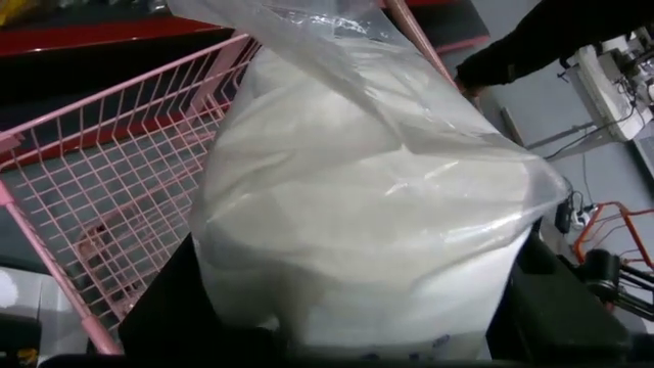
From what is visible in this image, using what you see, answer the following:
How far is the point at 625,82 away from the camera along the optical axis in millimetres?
1337

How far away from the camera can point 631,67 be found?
1336mm

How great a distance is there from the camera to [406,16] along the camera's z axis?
533 millimetres

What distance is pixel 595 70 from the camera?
125.8 cm

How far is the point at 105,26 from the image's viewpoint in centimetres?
68.8

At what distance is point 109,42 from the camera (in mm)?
701

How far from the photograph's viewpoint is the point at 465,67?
1801 mm

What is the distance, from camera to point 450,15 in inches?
74.82
